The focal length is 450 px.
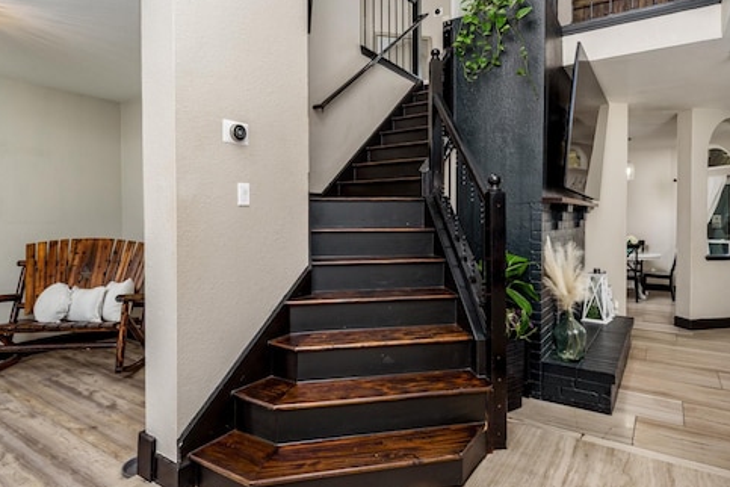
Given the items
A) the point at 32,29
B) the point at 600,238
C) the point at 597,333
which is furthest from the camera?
the point at 600,238

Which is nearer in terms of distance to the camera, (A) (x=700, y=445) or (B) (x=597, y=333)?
(A) (x=700, y=445)

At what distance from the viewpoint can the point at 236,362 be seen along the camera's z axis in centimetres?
229

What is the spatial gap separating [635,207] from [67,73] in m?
8.32

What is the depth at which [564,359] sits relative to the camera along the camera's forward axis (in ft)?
9.61

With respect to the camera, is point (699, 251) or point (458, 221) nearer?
point (458, 221)

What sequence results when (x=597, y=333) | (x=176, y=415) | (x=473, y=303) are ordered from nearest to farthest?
(x=176, y=415) < (x=473, y=303) < (x=597, y=333)

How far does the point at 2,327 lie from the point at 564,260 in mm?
4069

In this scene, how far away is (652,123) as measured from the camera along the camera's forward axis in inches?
209

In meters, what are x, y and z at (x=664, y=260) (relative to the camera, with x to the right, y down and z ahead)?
(5.16, 0.29, 7.40)

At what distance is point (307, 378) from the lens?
7.59 ft

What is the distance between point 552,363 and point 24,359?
417 centimetres

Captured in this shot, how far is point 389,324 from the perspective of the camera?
260 cm

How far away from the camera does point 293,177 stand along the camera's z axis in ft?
8.33

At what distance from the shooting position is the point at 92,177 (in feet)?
15.2

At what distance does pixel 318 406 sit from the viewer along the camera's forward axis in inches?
81.9

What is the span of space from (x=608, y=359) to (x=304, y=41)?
2787 millimetres

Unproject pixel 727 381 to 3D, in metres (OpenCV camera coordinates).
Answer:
(2.64, 1.00, 3.14)

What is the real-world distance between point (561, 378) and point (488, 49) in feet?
7.53

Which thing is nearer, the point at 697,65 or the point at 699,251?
the point at 697,65

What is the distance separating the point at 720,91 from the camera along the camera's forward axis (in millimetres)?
3954

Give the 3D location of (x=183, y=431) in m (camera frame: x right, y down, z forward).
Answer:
(-0.79, 0.82, 2.08)

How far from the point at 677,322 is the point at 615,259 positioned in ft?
3.79
